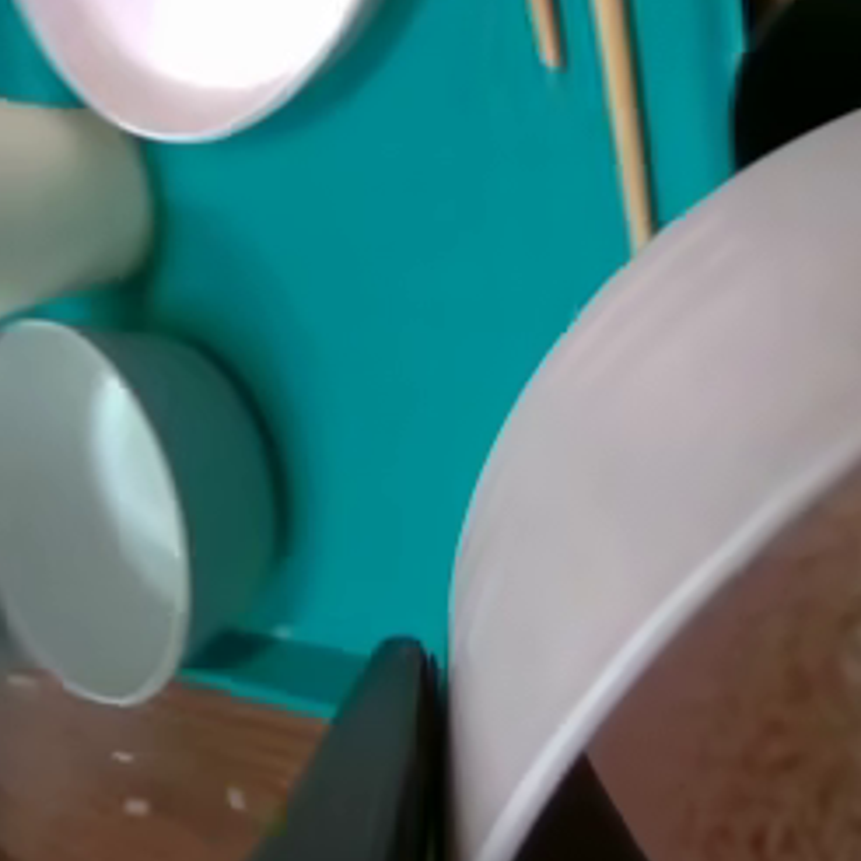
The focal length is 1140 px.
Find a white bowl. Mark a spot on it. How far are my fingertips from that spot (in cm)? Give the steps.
Where the fingertips would meet: pixel (443, 703), depth: about 9.5 cm
White bowl: pixel (124, 589), depth: about 38.6 cm
Ahead = object depth - fingertip depth = 38.6 - 9.5 = 29.1 cm
Right of the fingertips: about -10.9 cm
Down from the fingertips: about 6.9 cm
Straight-line distance = sqrt(ahead^2 + right^2 + down^2) = sqrt(29.1^2 + (-10.9)^2 + 6.9^2) = 31.8 cm
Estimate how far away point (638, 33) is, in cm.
25.0
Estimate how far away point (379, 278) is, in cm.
31.4
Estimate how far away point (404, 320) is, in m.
0.311
